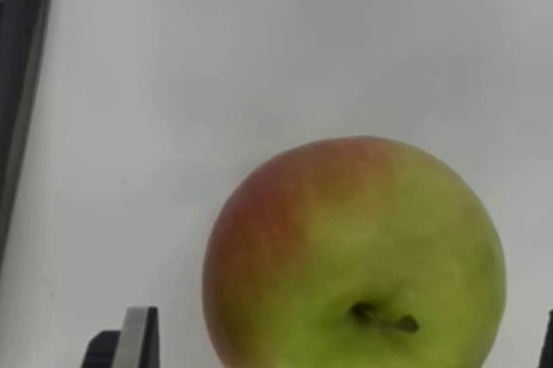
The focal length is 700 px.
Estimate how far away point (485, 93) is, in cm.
19.3
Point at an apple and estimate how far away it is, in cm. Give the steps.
Position in the image: (353, 284)
Opposite edges: (203, 296), (504, 279)
Size in pixels = √((504 − 203)² + (296 − 279)²) = 301 px
Physical size ≈ 6.3 cm
Distance = focal length × physical size / size in pixels = 700 × 6.3 / 301 = 14.7 cm
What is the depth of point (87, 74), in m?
0.193
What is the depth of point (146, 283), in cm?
20.8
